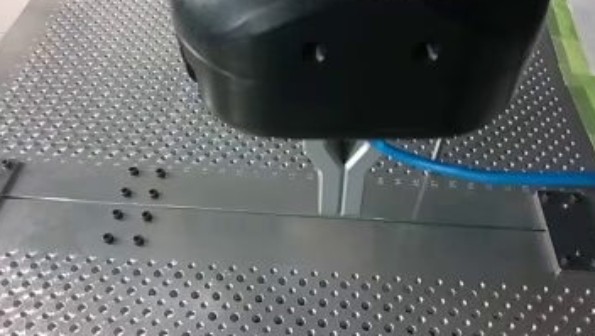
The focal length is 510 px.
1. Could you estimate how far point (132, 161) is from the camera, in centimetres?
Somewhere near 59.1 centimetres.
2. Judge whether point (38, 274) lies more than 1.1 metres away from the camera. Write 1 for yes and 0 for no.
0
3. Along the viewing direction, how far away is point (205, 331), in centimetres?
Roughly 45.5 centimetres.
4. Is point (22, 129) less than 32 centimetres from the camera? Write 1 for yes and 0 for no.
0
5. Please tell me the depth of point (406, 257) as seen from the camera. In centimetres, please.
Point (406, 257) sits about 50.9 centimetres away.
